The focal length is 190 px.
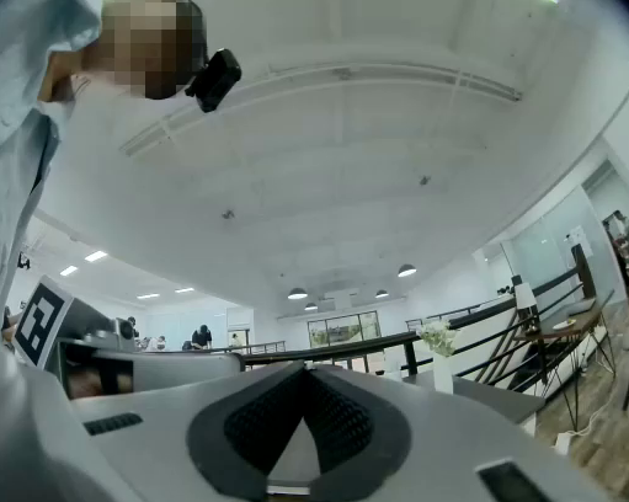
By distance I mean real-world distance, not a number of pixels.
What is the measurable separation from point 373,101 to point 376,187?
179.2cm

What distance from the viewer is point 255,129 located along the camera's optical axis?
2288mm

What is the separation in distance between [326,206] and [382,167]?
1.376 m

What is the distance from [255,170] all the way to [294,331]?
23.148ft

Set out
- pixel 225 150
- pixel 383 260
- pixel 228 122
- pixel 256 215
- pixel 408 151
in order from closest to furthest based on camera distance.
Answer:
1. pixel 228 122
2. pixel 225 150
3. pixel 408 151
4. pixel 256 215
5. pixel 383 260

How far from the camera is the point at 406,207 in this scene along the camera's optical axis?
14.389ft

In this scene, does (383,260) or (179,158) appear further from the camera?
(383,260)

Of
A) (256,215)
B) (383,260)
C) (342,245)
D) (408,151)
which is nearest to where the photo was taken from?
(408,151)

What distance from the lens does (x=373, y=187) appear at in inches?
145.58

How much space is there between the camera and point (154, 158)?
82.94 inches

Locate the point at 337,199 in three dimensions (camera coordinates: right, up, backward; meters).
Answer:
(0.497, 1.088, -3.906)

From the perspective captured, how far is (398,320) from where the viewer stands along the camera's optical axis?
724.4cm

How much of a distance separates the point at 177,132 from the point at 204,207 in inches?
66.44

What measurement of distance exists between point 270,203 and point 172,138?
6.801ft

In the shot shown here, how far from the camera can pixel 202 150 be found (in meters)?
2.328

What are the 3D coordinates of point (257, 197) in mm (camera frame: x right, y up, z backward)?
(-1084, 1050, -3464)

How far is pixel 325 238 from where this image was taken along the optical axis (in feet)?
16.949

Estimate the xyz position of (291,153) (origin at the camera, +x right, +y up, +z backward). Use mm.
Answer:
(-353, 1544, -2762)

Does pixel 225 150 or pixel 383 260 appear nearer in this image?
pixel 225 150

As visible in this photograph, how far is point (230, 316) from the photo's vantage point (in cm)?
575.9

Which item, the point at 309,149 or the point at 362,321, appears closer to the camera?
the point at 309,149

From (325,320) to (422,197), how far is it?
6362 millimetres

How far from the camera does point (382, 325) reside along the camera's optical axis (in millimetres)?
7319
